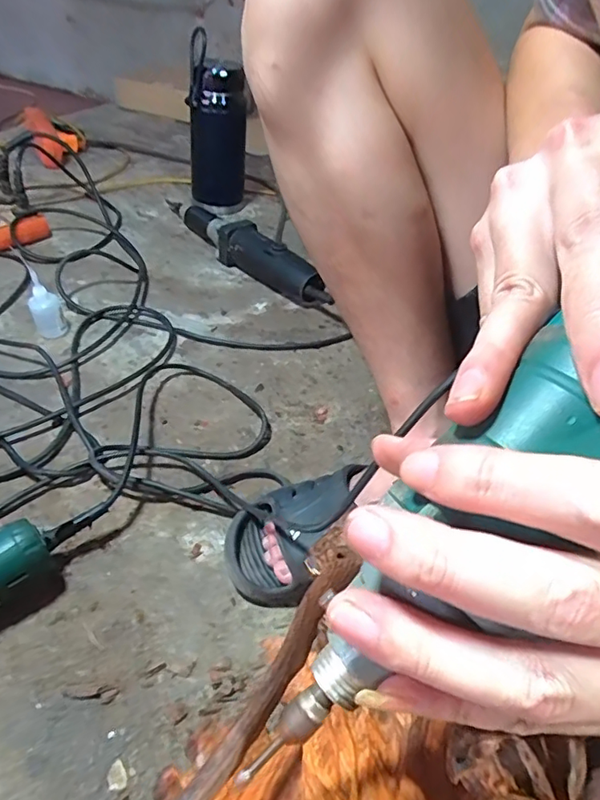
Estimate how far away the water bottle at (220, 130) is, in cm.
94.3
